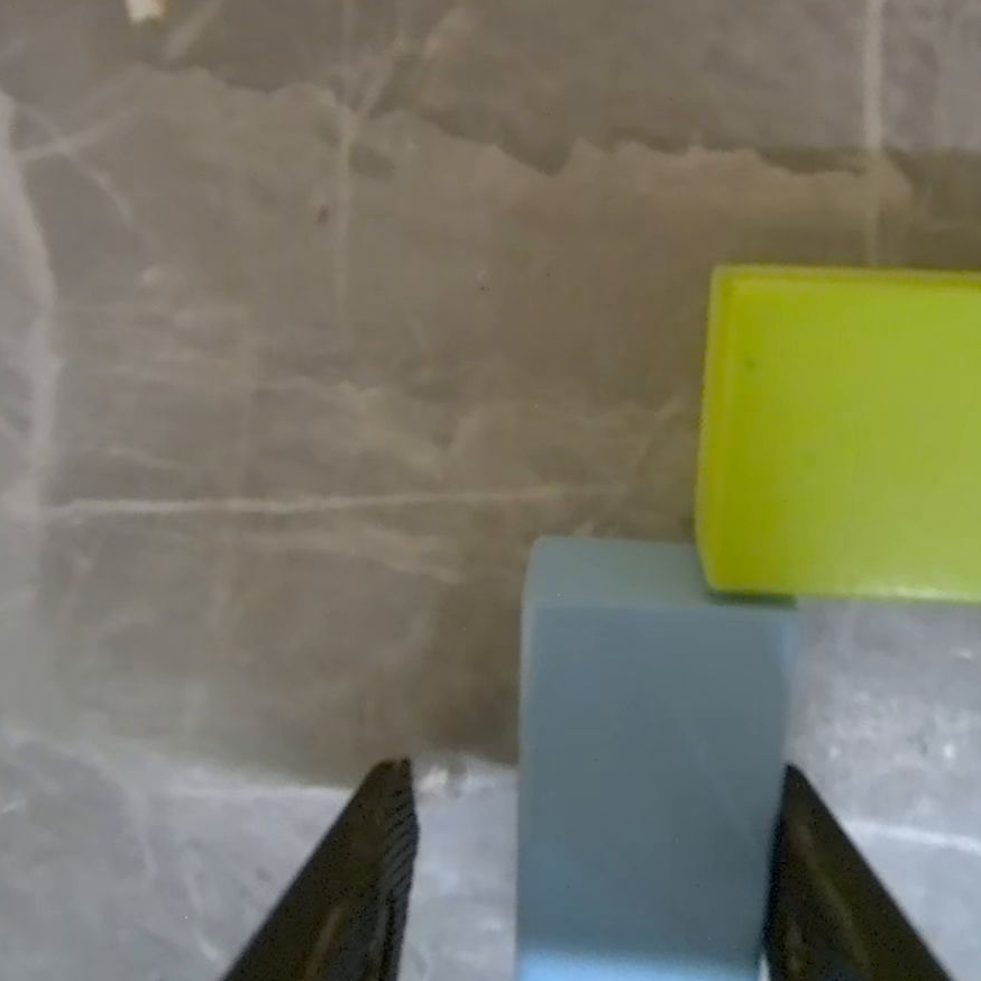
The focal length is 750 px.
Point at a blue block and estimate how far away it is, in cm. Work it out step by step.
Location: (658, 667)
Opposite edges: (518, 806), (776, 811)
Size in the image = sqrt((776 - 518)^2 + (811 - 806)^2) = 258 px
Physical size ≈ 2.8 cm
Depth = focal length * physical size / size in the image = 750 * 2.8 / 258 = 8.1 cm
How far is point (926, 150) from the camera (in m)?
0.082
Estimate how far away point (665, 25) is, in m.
0.080
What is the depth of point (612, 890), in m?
0.085
